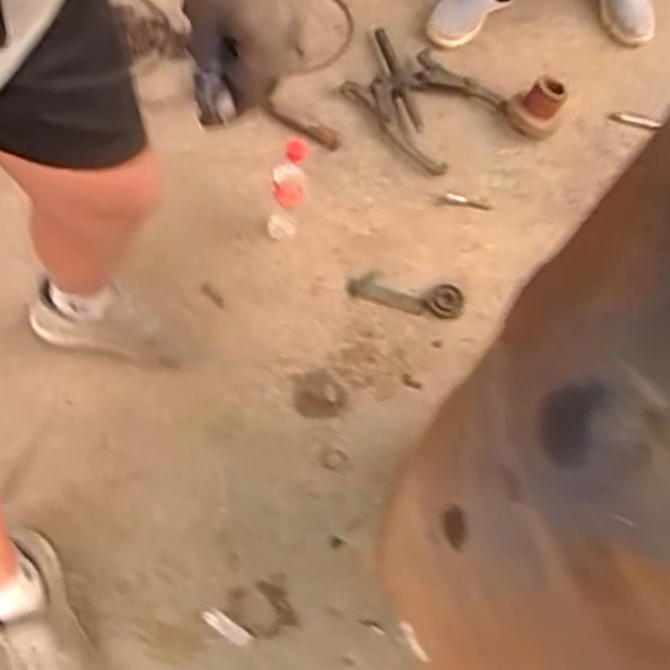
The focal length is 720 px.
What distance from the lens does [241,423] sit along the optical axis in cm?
126.1

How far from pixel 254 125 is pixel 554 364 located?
1103 millimetres

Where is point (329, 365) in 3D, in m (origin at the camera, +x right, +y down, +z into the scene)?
(-0.013, 0.059, 1.335)

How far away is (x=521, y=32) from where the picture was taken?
182.6 cm

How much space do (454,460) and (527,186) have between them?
960mm

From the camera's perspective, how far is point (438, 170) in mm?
1559

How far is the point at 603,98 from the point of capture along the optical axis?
5.685ft

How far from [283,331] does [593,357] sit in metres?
0.902

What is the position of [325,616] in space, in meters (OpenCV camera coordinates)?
(-0.015, 0.457, 1.133)

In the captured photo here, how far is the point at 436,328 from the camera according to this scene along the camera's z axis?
1401 millimetres

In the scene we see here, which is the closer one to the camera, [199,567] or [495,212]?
[199,567]

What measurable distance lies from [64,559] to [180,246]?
622 mm

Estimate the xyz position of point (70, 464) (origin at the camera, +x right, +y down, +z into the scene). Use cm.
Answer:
(-45.2, 22.3, 118.4)

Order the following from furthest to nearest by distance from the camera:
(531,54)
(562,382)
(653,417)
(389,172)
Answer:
(531,54) > (389,172) > (562,382) > (653,417)

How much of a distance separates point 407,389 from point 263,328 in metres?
0.292

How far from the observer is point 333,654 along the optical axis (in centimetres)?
110.7

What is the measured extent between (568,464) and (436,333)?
86.0cm

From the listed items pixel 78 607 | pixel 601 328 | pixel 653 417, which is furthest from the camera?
pixel 78 607

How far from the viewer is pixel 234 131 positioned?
1.514m

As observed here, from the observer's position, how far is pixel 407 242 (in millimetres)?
1486

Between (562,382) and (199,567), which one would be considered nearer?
(562,382)

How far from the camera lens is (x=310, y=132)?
61.38 inches
